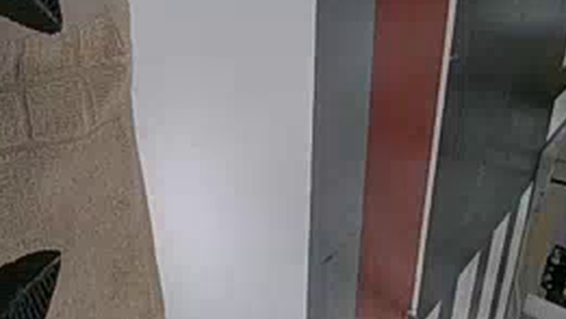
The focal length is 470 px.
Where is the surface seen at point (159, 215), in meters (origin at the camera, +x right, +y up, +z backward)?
(-0.085, -0.038, -0.316)

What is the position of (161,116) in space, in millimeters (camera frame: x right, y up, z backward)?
(-78, 28, -294)

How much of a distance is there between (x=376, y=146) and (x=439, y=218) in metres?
1.314

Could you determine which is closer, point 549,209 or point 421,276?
point 421,276

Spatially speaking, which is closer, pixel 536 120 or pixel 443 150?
pixel 443 150

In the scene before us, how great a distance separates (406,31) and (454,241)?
218.5 cm

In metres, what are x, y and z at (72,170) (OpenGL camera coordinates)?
(-0.118, -0.006, -0.255)

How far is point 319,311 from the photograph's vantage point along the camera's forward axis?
2.404 m

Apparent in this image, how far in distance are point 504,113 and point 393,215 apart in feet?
6.289

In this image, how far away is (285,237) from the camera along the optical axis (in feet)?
1.456

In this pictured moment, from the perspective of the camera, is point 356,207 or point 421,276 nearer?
point 356,207

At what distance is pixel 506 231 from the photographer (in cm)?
536.3

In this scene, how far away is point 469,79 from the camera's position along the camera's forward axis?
322.8 centimetres

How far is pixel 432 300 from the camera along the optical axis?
385.9 cm

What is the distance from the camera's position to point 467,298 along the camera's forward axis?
4718 millimetres

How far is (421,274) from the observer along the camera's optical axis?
11.412ft

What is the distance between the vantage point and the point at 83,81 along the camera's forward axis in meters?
0.246

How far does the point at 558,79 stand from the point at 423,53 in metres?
3.912

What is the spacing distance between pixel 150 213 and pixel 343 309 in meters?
2.464

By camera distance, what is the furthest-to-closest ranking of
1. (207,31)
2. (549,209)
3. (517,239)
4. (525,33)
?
(549,209)
(517,239)
(525,33)
(207,31)

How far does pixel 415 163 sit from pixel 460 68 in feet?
2.345

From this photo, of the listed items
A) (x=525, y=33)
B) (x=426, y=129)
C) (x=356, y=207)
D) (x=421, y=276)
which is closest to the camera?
(x=356, y=207)

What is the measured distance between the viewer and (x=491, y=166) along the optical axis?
421.2cm
